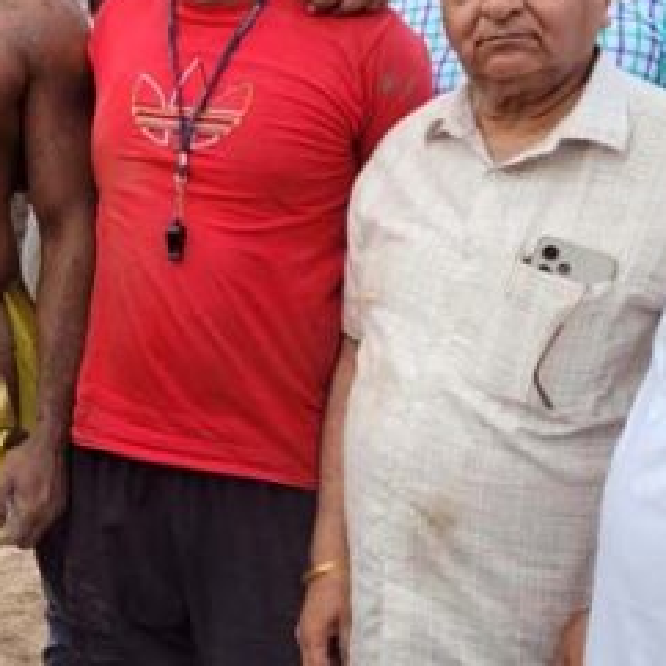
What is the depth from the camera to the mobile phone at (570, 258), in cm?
260.4
